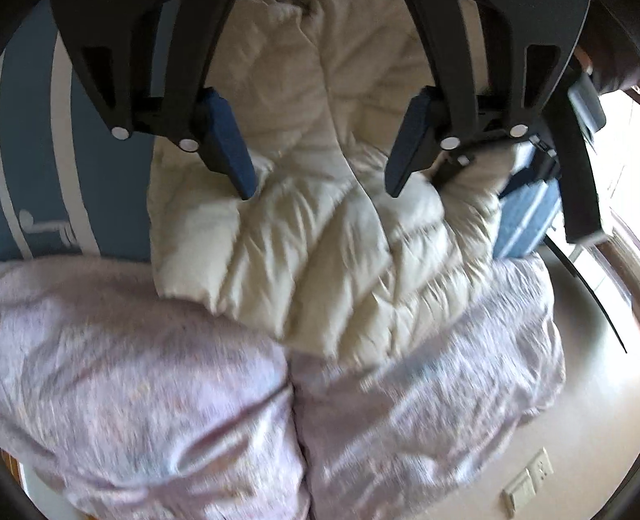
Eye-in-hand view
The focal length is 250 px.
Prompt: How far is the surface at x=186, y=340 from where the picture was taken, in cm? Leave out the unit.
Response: 20.4

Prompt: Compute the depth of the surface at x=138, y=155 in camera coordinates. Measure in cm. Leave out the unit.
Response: 14.8

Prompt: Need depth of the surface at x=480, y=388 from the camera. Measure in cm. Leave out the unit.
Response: 25.0

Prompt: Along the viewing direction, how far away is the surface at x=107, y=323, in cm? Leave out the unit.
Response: 17.0

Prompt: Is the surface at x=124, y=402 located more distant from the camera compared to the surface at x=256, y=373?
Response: No

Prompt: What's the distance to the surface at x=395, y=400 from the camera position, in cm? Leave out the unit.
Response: 22.7

